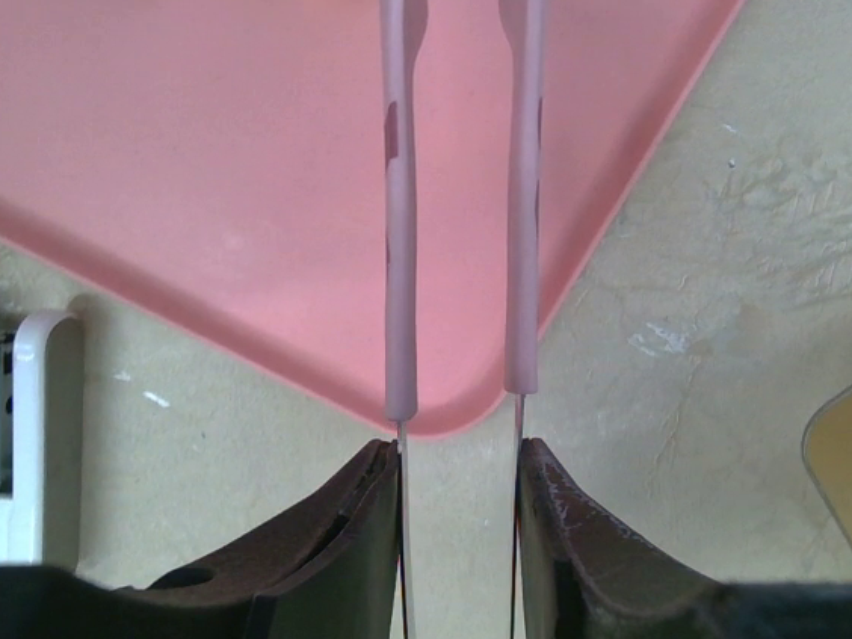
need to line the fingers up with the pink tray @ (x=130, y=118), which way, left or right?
Left.
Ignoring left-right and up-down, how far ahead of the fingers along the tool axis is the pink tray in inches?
5 in.
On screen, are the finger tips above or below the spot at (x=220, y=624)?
Above.
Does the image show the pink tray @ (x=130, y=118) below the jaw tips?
No.
